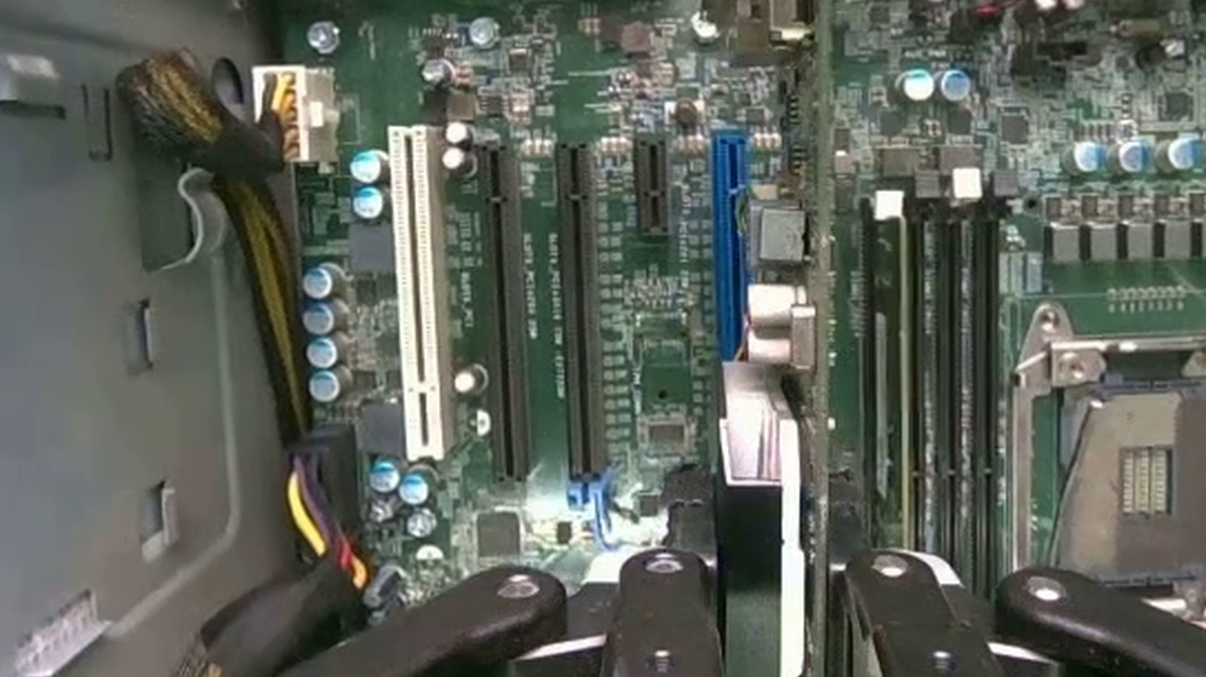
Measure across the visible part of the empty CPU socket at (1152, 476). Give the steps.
True size ≈ 5.8 cm
Edge pixels: (1152, 382), (1152, 582)
Size in the image = 582 − 382 = 200 px
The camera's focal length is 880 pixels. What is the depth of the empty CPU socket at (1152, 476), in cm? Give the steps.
Depth = focal length × true size ÷ size in the image = 880 × 5.8 ÷ 200 = 25.5 cm
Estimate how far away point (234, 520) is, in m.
0.206
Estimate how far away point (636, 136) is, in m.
0.230
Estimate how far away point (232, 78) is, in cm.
21.3
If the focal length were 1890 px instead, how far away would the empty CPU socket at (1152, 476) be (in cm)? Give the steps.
Depth = focal length × true size ÷ size in the image = 1890 × 5.8 ÷ 200 = 54.8 cm
